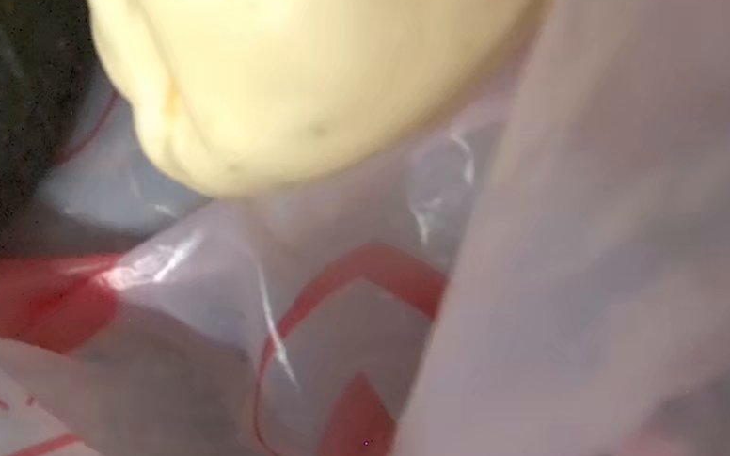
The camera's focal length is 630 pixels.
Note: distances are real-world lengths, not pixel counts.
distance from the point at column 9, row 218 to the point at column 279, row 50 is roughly 6.4 centimeters
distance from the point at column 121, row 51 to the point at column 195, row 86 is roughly 1.5 centimeters
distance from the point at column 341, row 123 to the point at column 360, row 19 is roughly 1.1 centimeters
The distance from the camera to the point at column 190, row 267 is 11.8 centimeters.
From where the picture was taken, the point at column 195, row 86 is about 7.4 centimeters away.
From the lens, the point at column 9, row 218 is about 10.1 centimeters away.
